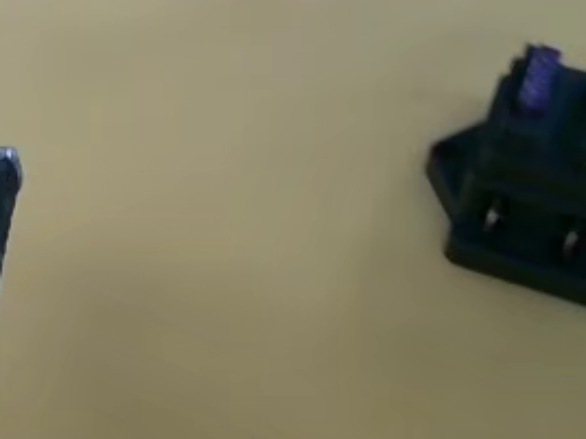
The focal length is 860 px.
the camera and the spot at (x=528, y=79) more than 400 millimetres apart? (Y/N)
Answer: N
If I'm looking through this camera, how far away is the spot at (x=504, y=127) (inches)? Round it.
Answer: 7 inches
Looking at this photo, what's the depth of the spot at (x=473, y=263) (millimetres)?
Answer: 192 millimetres
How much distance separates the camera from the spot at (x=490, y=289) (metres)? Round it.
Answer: 0.20 metres
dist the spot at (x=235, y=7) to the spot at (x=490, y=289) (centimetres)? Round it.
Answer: 11 centimetres
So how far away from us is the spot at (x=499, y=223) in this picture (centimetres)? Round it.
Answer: 19 centimetres
